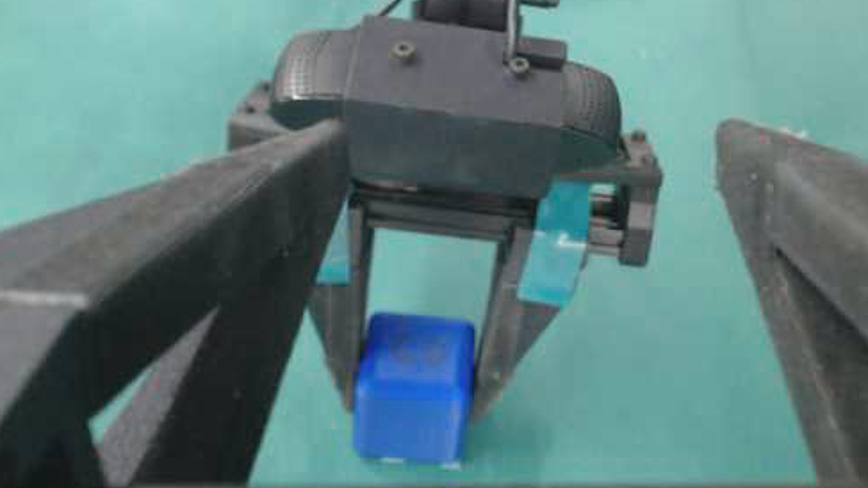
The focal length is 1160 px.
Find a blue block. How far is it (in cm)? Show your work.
Pixel: (414, 376)
Edges: (407, 460), (421, 317)
Apparent span = sqrt((421 - 407)**2 + (460 - 317)**2) = 144 px
Actual span ~ 4.9 cm
Depth = focal length * actual span / apparent span = 1160 * 4.9 / 144 = 39.5 cm
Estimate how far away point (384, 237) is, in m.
0.504
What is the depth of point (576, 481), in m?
0.428
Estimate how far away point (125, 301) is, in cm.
9.2
